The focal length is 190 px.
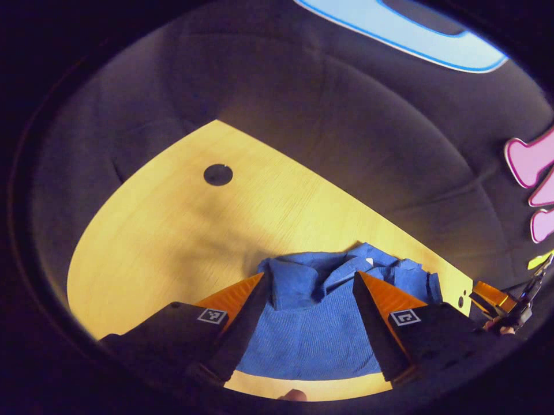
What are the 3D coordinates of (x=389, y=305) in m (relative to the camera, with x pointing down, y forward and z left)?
(0.063, 0.075, -0.060)

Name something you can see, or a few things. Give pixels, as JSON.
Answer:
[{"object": "pale wooden table", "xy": [184, 230]}]

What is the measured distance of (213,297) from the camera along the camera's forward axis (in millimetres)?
102

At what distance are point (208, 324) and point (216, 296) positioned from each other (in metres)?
0.038

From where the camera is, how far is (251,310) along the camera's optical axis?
0.100m

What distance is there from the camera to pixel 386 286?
96 millimetres

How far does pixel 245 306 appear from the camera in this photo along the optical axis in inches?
3.68

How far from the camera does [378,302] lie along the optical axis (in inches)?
3.17

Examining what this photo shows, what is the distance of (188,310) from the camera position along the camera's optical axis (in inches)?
3.01

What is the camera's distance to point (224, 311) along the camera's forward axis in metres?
0.080

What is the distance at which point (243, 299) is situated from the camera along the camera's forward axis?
10.1cm

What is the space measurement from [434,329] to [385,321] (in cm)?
2.7

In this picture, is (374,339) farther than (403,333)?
Yes

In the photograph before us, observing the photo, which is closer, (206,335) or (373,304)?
(206,335)

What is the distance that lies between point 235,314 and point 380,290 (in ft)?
0.294

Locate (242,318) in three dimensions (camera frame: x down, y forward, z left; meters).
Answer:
(0.067, 0.083, 0.022)

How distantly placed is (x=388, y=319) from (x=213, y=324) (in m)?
0.085
